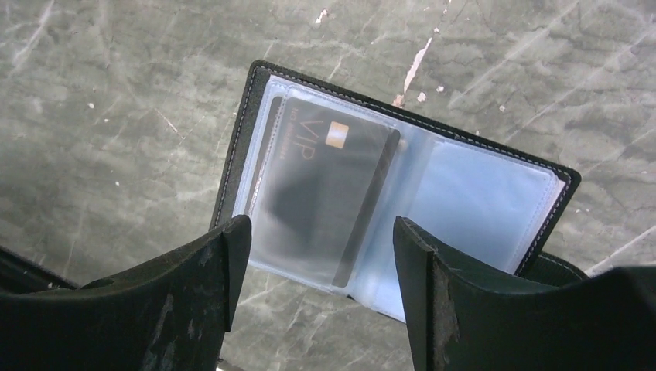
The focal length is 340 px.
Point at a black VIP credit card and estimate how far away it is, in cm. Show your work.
Position in the image: (333, 150)
Endpoints: (264, 175), (373, 210)
Apparent size = √((373 - 264)² + (210 - 175)²) = 114 px
Real size ≈ 5.7 cm
Distance from the camera = focal length · real size / apparent size = 340 · 5.7 / 114 = 17.0 cm
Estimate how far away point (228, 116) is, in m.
0.172
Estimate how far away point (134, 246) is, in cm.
20.2
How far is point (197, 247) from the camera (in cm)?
10.7
